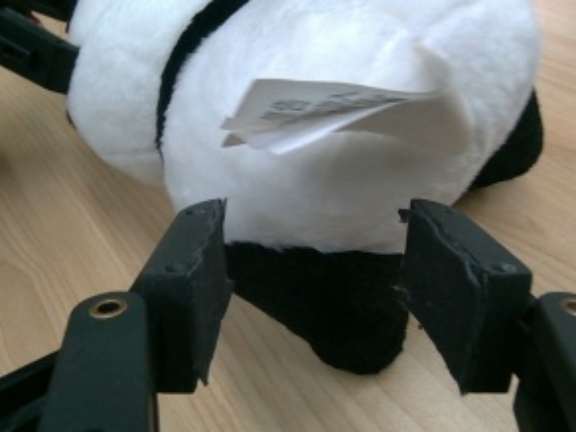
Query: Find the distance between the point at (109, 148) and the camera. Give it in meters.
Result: 0.20
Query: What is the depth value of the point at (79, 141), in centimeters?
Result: 30
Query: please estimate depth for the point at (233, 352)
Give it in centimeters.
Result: 19
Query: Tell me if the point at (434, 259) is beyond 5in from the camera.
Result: nope
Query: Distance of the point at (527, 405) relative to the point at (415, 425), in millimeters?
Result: 111
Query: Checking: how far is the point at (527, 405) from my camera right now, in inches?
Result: 3
